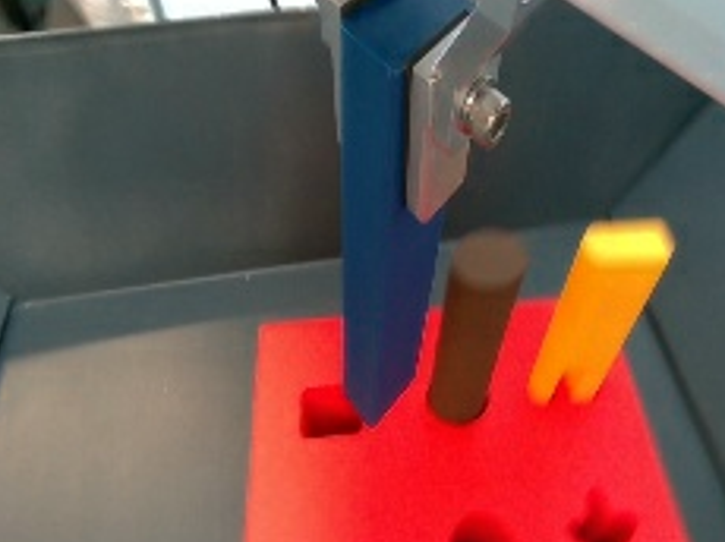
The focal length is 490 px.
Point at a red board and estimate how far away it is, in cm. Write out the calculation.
Position in the image: (572, 515)
Edge pixels: (250, 477), (663, 477)
Size in the image = 663 − 250 = 413 px
Real size ≈ 23.0 cm
Distance = focal length × real size ÷ size in the image = 490 × 23.0 ÷ 413 = 27.3 cm
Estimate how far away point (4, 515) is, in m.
0.306
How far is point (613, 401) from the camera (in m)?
0.295
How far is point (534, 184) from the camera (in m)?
0.407
